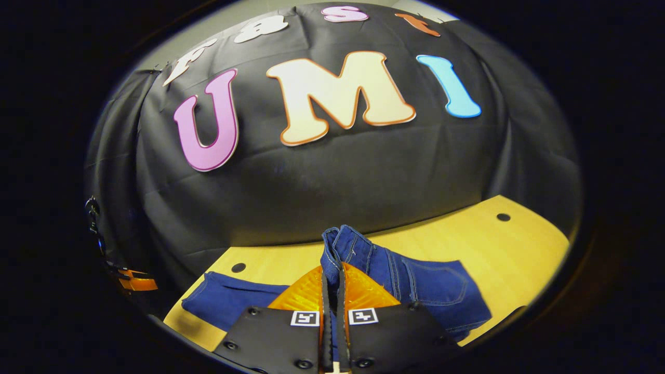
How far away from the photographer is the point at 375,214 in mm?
465

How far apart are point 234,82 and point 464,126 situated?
704mm

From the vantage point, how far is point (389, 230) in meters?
0.470

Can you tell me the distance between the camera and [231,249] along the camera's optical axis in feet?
1.659

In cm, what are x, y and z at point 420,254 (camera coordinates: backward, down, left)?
(-32.4, 16.9, -20.3)

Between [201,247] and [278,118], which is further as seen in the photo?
[201,247]

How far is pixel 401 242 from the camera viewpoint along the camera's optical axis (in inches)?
15.60

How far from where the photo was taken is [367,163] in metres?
0.412

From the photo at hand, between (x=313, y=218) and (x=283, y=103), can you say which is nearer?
(x=283, y=103)

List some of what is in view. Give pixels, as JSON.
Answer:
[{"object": "waist", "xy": [342, 241]}]

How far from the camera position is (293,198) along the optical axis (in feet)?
1.473

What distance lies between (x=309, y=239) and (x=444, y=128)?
0.563 metres

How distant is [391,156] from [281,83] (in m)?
0.365

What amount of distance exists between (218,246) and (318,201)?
48.7 cm

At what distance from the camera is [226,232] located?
0.495 m

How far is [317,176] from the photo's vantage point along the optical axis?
42.5cm

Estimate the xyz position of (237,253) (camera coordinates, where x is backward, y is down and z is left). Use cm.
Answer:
(-47.0, 24.8, 33.6)

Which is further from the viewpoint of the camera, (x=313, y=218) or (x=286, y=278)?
(x=313, y=218)
